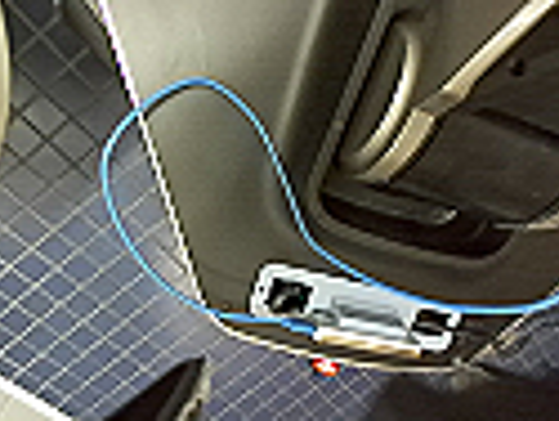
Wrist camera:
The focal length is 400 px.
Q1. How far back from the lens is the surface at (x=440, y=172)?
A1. 11.1 in

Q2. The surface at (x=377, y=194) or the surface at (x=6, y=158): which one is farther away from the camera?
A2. the surface at (x=6, y=158)

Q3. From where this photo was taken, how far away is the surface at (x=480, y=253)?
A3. 15.2 in

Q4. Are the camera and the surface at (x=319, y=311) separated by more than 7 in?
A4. yep

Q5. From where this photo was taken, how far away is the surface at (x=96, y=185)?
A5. 24.6 in

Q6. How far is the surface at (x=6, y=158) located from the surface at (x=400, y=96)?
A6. 23.2 in

